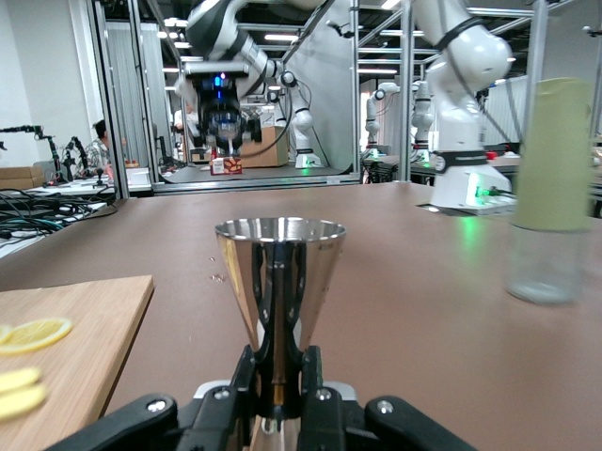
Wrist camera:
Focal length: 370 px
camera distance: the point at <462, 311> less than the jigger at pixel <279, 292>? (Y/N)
N.
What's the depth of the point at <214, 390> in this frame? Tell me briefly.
The distance from the camera to the point at <214, 390> is 119 mm.
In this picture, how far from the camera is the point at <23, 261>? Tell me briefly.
The point at <23, 261> appears at a camera distance of 634 mm.
